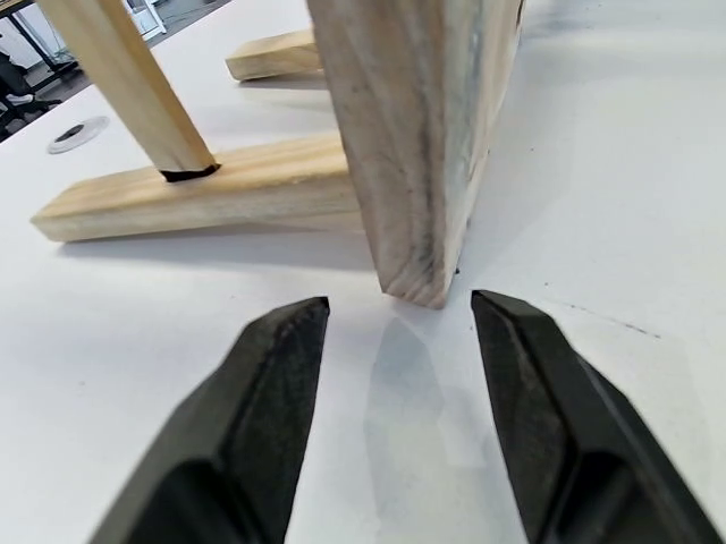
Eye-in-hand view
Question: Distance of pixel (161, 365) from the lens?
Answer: 5.6 in

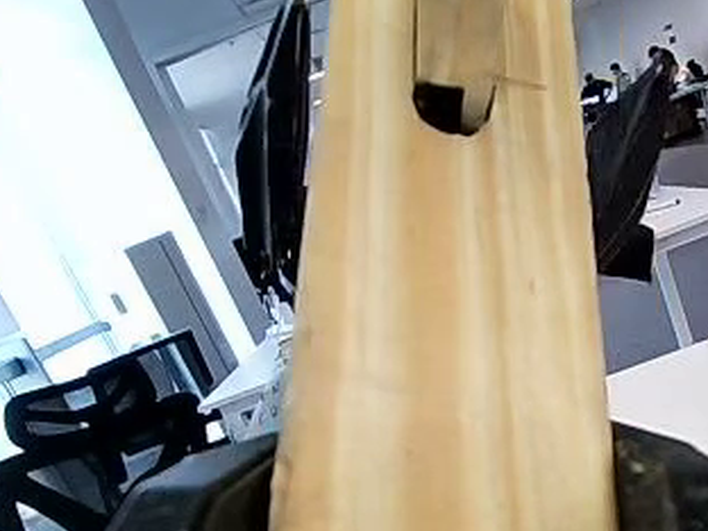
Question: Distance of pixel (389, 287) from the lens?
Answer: 3.1 in

